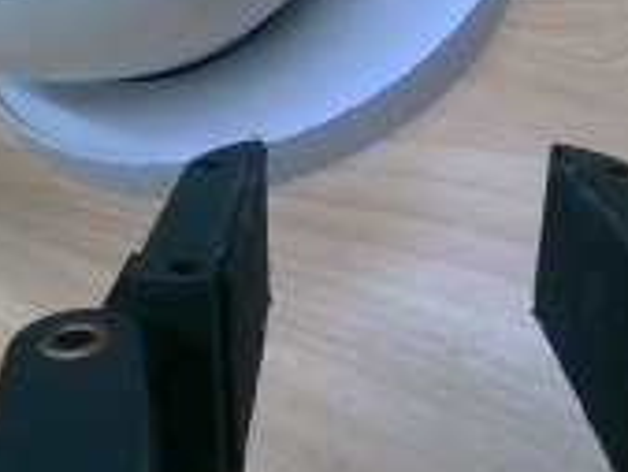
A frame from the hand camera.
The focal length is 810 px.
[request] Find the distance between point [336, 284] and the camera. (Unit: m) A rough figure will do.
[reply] 0.18 m.
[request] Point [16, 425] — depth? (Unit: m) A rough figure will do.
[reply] Looks like 0.06 m.
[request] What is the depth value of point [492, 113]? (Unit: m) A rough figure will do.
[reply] It's 0.20 m away.
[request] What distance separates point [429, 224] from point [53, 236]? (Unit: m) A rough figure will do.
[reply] Around 0.10 m.
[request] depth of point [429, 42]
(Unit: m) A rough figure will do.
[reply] Somewhere near 0.20 m.
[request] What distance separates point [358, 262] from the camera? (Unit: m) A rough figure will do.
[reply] Somewhere near 0.19 m.
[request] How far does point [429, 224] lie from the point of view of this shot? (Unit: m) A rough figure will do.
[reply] The depth is 0.19 m.
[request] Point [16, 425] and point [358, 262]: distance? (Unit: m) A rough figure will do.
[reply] Estimated: 0.13 m.
